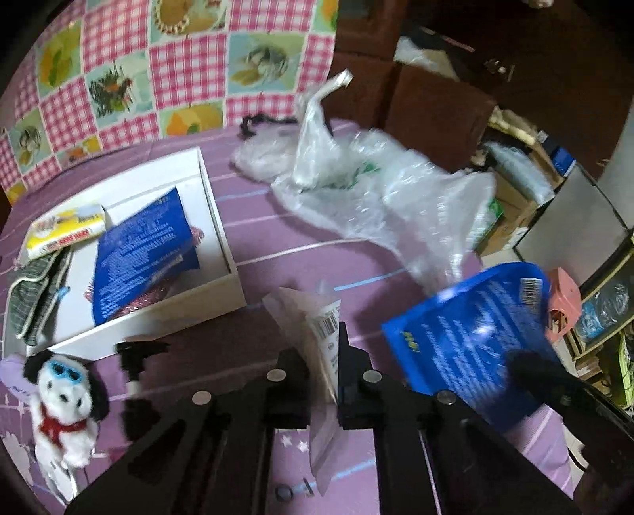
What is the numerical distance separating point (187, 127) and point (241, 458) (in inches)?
17.90

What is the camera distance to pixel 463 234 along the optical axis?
0.410 feet

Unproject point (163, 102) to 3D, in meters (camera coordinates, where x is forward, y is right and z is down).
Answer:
(0.263, -0.260, -0.266)

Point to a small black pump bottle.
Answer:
(132, 364)

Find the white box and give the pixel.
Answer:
[222,222]

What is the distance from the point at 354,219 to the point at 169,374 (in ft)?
0.552

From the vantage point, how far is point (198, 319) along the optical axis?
0.473 ft

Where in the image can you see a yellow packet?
[65, 231]

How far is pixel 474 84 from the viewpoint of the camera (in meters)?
0.448

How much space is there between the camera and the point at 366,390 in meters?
0.075

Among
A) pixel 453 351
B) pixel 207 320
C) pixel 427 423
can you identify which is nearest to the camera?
pixel 427 423

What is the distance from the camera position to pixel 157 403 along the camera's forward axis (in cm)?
11.2

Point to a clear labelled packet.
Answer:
[314, 324]

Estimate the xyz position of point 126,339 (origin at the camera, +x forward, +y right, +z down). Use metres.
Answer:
(0.116, -0.130, 0.049)

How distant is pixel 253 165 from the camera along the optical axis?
0.737ft

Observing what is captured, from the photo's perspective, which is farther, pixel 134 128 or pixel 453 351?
pixel 134 128

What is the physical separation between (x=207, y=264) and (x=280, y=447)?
14.6 centimetres

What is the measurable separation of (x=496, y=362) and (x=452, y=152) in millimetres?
676

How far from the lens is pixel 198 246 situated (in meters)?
0.191

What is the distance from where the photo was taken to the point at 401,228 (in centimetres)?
16.7

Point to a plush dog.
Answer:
(65, 399)

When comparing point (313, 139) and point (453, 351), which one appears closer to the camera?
point (453, 351)
